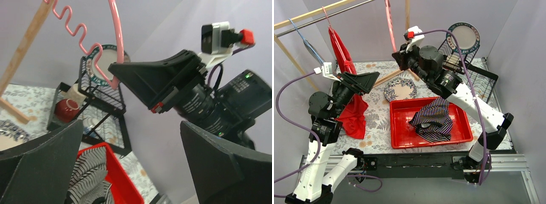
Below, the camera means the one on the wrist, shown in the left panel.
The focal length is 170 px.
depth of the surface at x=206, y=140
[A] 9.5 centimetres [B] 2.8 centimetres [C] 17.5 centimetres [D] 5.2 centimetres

A

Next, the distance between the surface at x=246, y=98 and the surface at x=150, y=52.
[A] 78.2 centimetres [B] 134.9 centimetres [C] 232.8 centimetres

A

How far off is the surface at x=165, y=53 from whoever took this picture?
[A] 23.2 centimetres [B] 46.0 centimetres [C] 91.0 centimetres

C

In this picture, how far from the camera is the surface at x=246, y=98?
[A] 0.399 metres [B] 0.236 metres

B

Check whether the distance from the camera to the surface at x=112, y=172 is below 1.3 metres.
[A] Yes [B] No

A

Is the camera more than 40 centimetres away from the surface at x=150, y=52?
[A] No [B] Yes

B

